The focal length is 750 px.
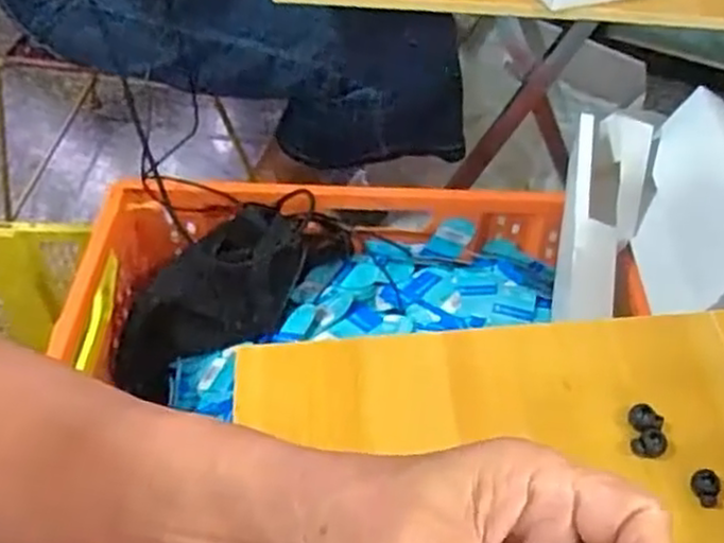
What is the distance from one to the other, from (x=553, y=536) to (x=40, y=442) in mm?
198

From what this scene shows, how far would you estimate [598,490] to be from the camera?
0.215m

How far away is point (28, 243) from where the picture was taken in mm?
935

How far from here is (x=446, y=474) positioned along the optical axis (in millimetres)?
228

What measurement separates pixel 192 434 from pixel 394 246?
26.60 inches

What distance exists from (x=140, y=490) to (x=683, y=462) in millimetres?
277

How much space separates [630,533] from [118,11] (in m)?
0.831

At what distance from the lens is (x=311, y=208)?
88.4 cm

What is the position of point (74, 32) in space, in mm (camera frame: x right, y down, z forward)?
(-313, -272, 935)

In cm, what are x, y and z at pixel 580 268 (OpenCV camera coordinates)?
(24.5, -0.2, 79.9)

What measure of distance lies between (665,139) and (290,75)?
44.0 centimetres

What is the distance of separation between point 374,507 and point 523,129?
3.204 ft

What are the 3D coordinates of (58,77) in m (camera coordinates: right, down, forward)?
(-0.520, -0.347, 1.476)

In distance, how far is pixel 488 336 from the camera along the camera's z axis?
0.455 meters

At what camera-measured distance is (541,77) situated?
98.2 centimetres

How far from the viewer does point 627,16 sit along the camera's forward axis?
724mm

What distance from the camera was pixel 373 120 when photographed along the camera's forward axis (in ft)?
3.171

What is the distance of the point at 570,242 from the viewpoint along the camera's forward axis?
807mm
